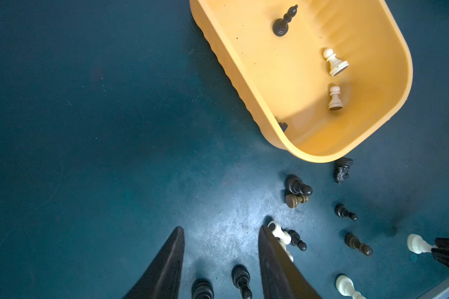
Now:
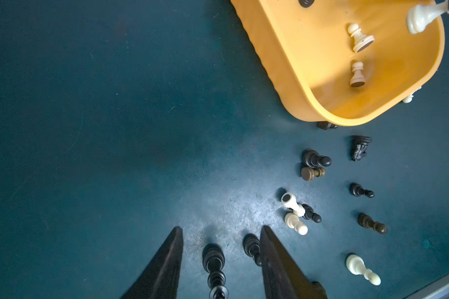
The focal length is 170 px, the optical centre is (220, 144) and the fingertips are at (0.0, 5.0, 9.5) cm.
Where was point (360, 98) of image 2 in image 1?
[339, 122]
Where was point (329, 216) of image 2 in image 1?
[316, 240]
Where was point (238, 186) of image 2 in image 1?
[223, 219]
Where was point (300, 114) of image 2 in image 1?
[279, 145]
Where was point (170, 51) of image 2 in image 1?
[147, 91]
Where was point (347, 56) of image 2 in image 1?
[324, 80]
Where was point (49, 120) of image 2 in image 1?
[29, 171]
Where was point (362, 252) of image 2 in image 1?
[351, 272]
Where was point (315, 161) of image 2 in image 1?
[298, 189]
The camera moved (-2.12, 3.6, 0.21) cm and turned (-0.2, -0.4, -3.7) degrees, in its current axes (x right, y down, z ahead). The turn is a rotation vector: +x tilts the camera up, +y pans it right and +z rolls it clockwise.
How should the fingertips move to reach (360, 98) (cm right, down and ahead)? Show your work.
Same point in image 1: (339, 122)
Lens distortion: small
Corrected for the turn = (339, 122) rotated by (0.2, 0.4, 3.7) degrees = (342, 129)
Shift in y = 129 − 98 = 31 px
Pixels from centre = 129 − 144 = -15 px
Depth = (focal length × move down − pixels from centre × move ahead) ÷ shift = (170 × 3.6 − (-15) × 0.21) ÷ 31 = (612 − (-3.15)) ÷ 31 = 615.15 ÷ 31 = 19.8 cm
Right of the camera ≈ 16.3 cm
Down from the camera ≈ -5.0 cm
From the fingertips = (right, down, depth) − fingertips = (16.3, -5.0, 19.8) − (0.0, 5.0, 9.5) = (16.3, -10.0, 10.3) cm
Is that point where the fingertips would close? no
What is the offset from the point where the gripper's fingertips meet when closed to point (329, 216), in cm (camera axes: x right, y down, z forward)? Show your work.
Same point in image 1: (316, 240)
Lens distortion: small, but non-square pixels can throw off triangulation
Depth ≈ 21.6 cm
Right of the camera ≈ 13.8 cm
Down from the camera ≈ 8.7 cm
From the fingertips = (right, down, depth) − fingertips = (13.8, 8.7, 21.6) − (0.0, 5.0, 9.5) = (13.8, 3.7, 12.1) cm
Is that point where the fingertips would close? no
